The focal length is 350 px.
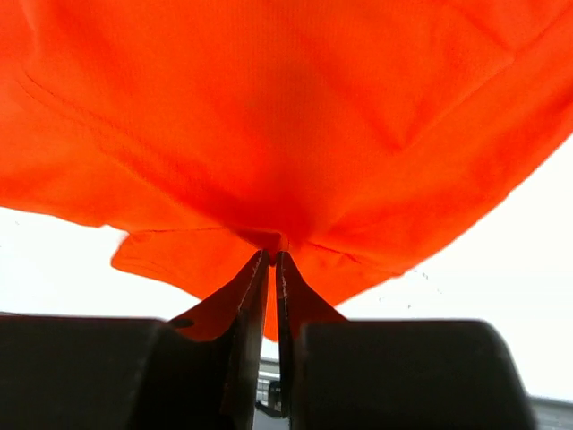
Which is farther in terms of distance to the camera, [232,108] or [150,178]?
[150,178]

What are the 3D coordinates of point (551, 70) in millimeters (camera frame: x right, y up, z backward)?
(107, 61, -140)

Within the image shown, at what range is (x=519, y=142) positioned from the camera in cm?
15.8

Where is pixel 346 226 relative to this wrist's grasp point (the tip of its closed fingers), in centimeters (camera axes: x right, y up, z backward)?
(3.9, 1.3, -4.7)

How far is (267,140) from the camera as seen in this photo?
0.572ft

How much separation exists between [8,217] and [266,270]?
225 millimetres

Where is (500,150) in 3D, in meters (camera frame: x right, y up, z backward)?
(0.100, 0.033, -0.163)

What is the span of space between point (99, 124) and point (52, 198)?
0.076m

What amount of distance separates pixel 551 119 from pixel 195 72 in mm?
158

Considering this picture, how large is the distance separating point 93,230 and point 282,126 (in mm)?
160

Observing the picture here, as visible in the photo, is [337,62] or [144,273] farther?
[144,273]

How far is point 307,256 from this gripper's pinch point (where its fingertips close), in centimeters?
6.7

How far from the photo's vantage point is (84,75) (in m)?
0.160

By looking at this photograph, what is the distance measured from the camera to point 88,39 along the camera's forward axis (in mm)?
151

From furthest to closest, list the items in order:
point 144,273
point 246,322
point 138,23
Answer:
point 144,273 > point 138,23 > point 246,322

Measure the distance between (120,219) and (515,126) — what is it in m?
0.221

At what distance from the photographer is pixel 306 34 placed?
14.1 centimetres

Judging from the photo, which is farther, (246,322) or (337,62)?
(337,62)

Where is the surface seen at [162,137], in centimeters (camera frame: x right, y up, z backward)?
(-6.3, 4.2, -17.7)

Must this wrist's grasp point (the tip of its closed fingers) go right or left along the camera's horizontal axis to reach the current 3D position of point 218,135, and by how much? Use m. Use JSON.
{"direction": "left", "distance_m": 0.028}

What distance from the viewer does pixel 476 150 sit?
166 mm

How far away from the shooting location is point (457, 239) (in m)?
0.210

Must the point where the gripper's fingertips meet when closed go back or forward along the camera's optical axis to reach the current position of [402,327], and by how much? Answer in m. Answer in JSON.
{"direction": "back", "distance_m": 0.115}

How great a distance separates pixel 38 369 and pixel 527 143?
188 mm

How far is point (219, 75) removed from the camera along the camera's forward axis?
15.8 centimetres

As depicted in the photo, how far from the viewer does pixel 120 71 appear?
159 millimetres

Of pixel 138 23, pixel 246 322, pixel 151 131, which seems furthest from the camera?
pixel 151 131
